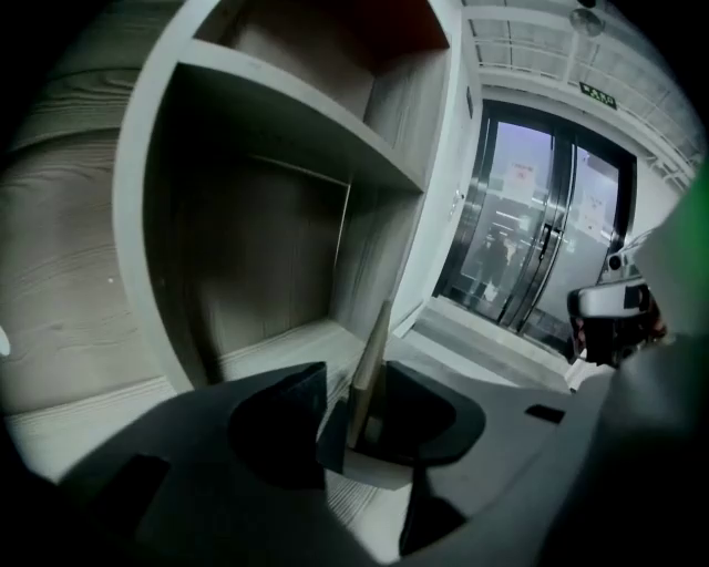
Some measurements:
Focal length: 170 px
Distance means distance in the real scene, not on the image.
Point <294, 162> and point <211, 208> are 3.9 inches apart.
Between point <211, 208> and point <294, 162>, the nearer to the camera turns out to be point <211, 208>.
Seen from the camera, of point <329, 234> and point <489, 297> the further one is point <489, 297>.
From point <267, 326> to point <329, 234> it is 6.8 inches.
